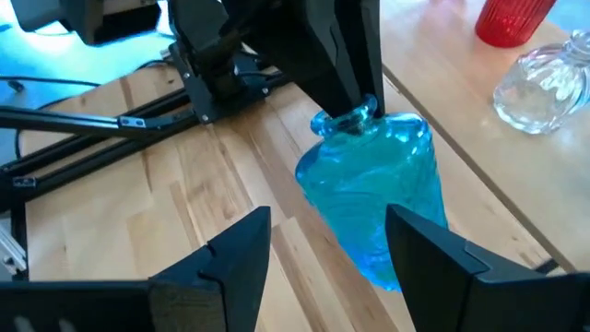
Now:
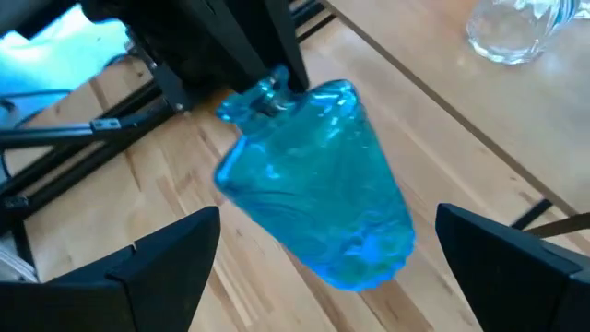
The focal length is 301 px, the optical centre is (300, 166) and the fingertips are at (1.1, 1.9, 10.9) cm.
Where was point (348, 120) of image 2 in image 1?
[424, 150]
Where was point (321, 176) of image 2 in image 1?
[391, 191]
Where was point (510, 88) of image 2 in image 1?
[527, 153]
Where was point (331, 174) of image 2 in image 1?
[400, 191]
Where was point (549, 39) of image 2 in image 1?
[567, 117]
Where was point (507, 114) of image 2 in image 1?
[523, 177]
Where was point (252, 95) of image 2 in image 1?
[344, 116]
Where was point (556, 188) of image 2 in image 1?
[562, 249]
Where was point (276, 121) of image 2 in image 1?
[358, 140]
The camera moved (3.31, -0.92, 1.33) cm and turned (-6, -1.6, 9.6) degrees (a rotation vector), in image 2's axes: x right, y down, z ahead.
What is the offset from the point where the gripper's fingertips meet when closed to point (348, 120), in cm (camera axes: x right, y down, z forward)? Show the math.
Same point in image 1: (424, 150)
Lens distortion: small
With the camera's turn undone = (424, 150) rotated by (6, 1.6, -9.6) degrees = (429, 96)
Disparity in x = 429 − 348 = 81 px
Pixels from centre = 429 − 300 = 129 px
Depth = (focal length × move right − pixels from centre × move ahead) / disparity = (301 × 3.31 − 129 × 1.33) / 81 = (996.31 − 171.57) / 81 = 824.74 / 81 = 10.2 cm
Right of the camera = (x − centre x) × depth / focal length = (348 − 300) × 10.2 / 301 = 1.6 cm
Down from the camera = (y − centre y) × depth / focal length = (120 − 166) × 10.2 / 301 = -1.6 cm
From the fingertips = (right, down, depth) − fingertips = (1.6, -1.6, 10.2) − (1.1, 1.9, 10.9) = (0.5, -3.5, -0.7) cm
Between the fingers? no
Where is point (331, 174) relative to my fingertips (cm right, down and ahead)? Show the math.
Same point in image 1: (400, 191)
Lens distortion: small
With the camera's turn undone = (400, 191) rotated by (6, 1.6, -9.6) degrees = (410, 142)
Disparity in x = 410 − 331 = 79 px
Pixels from centre = 410 − 300 = 110 px
Depth = (focal length × move right − pixels from centre × move ahead) / disparity = (301 × 3.31 − 110 × 1.33) / 79 = (996.31 − 146.3) / 79 = 850.01 / 79 = 10.8 cm
Right of the camera = (x − centre x) × depth / focal length = (331 − 300) × 10.8 / 301 = 1.1 cm
Down from the camera = (y − centre y) × depth / focal length = (174 − 166) × 10.8 / 301 = 0.3 cm
From the fingertips = (right, down, depth) − fingertips = (1.1, 0.3, 10.8) − (1.1, 1.9, 10.9) = (0.0, -1.6, -0.1) cm
Between the fingers? maybe
